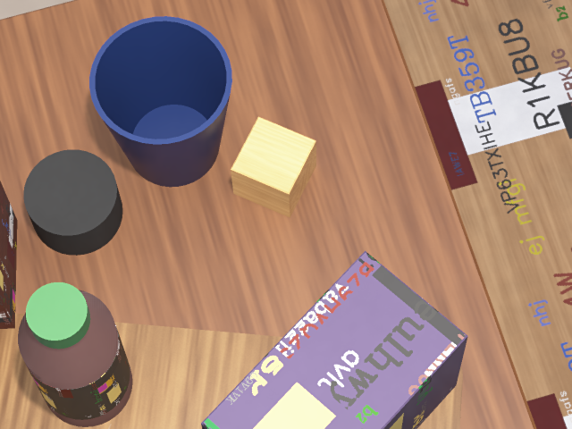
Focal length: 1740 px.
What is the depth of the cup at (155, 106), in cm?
95.3
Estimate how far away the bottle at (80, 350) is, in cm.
87.0
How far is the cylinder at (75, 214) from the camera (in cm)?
97.8
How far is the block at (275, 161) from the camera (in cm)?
103.5
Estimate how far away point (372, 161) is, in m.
1.005
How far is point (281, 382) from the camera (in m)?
0.864
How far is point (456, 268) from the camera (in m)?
0.979
